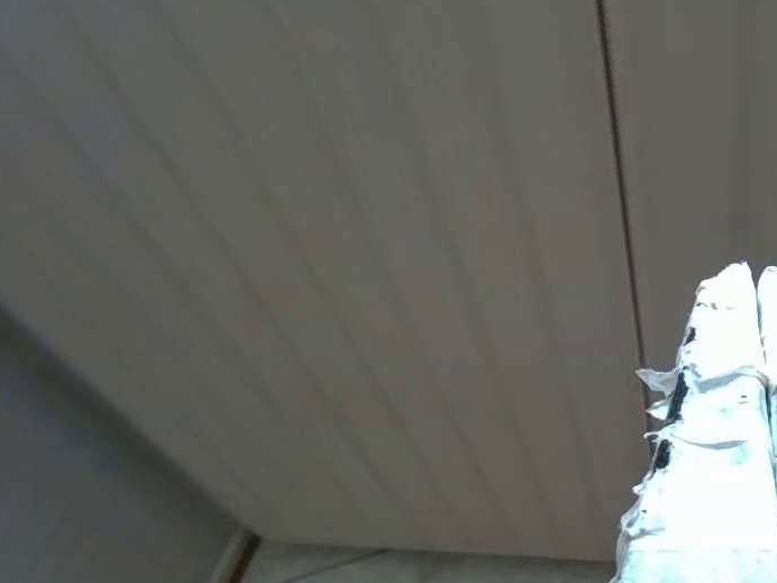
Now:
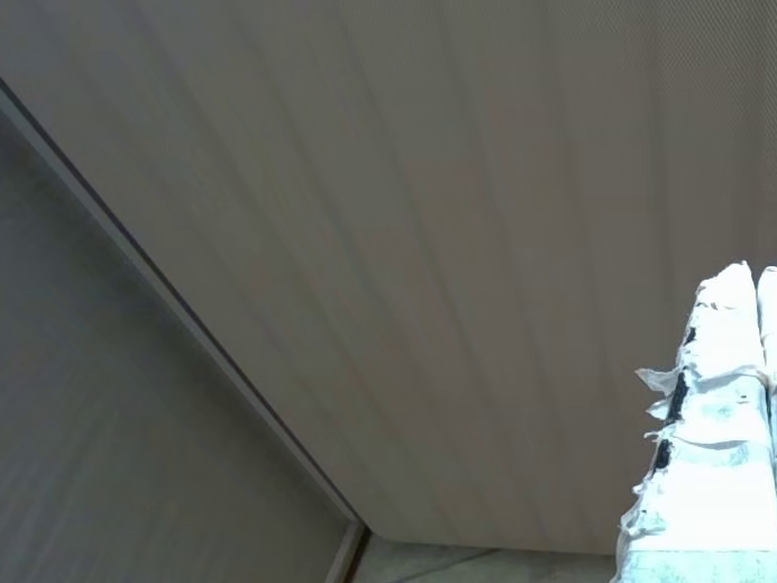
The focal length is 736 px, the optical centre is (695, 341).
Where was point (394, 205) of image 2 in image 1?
[184, 206]
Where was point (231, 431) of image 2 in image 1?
[89, 433]
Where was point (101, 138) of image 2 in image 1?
out of view
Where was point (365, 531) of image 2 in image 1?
[252, 533]
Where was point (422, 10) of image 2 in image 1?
[155, 14]
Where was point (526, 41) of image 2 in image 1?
[262, 44]
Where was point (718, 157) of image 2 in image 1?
[478, 158]
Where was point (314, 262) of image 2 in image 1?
[123, 263]
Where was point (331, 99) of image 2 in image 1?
[93, 101]
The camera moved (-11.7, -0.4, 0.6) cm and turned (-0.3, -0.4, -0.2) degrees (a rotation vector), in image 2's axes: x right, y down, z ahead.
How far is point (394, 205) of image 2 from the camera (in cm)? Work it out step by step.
Match in image 1: (184, 206)
Lens distortion: small
Corrected for the turn = (184, 206) rotated by (0.3, 0.4, 0.2) degrees = (192, 201)
Shift in x = 192 − 394 = -202 px
Pixels from centre = 192 − 695 = -503 px
Depth = (focal length × move right − pixels from centre × move ahead) / shift = (736 × (-11.7) − (-503) × 0.6) / (-202) = (-8611.2 − (-301.8)) / (-202) = -8309.4 / (-202) = 41.1 cm
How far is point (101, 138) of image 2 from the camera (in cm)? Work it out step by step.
Match in image 1: out of view, so can't triangulate
Depth ≈ 38.7 cm
